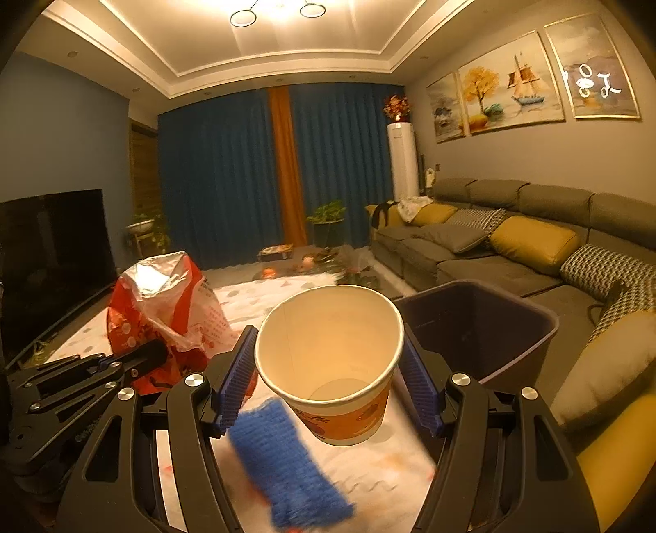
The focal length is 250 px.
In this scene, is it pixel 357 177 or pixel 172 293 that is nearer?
pixel 172 293

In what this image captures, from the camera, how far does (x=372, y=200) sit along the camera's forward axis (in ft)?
10.896

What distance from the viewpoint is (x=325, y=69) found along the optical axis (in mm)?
2370

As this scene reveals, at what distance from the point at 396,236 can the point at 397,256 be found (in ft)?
0.610

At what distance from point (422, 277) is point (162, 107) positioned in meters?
3.618

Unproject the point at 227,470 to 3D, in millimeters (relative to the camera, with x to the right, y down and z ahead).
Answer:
(-97, 197, 174)

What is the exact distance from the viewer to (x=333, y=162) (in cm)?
310.1

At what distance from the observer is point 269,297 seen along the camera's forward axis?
0.576 m

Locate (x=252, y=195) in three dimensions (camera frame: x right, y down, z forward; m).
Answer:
(-0.951, -0.931, 3.048)

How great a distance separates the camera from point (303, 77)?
252.6 centimetres

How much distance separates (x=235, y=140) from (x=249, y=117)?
0.362m

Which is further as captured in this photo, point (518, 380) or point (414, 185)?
point (414, 185)

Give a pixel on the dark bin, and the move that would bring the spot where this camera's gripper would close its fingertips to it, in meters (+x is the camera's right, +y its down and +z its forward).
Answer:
(484, 323), offset (0.265, 0.057, 0.233)

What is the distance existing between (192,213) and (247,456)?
3369 mm

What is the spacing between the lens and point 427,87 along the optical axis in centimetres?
236.3

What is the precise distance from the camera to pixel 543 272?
3.366ft

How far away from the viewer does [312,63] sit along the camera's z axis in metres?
2.318

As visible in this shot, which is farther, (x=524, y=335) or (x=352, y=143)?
(x=352, y=143)

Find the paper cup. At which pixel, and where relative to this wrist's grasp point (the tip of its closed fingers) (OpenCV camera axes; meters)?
(334, 361), offset (0.003, 0.017, 0.011)
